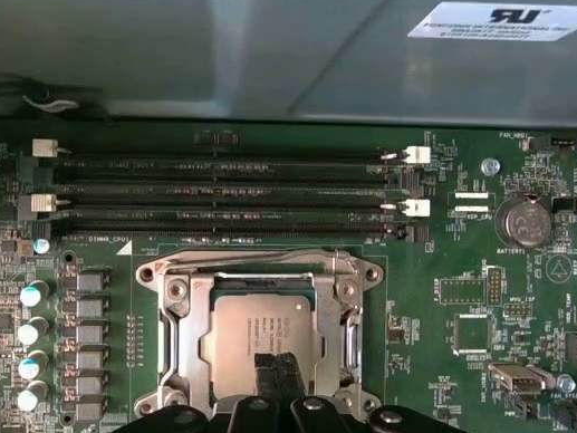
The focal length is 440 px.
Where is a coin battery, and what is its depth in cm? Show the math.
Pixel: (525, 221)
Opposite edges: (493, 220), (553, 220)
Apparent span = 553 - 493 = 60 px
True span: about 2.4 cm
Depth = focal length * true span / apparent span = 440 * 2.4 / 60 = 17.6 cm
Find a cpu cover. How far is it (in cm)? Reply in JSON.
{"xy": [186, 345], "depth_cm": 17.6}
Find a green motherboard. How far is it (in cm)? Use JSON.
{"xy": [469, 286], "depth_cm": 19.0}
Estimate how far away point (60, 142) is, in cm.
17.9
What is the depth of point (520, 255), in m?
0.191
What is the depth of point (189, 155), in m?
0.182
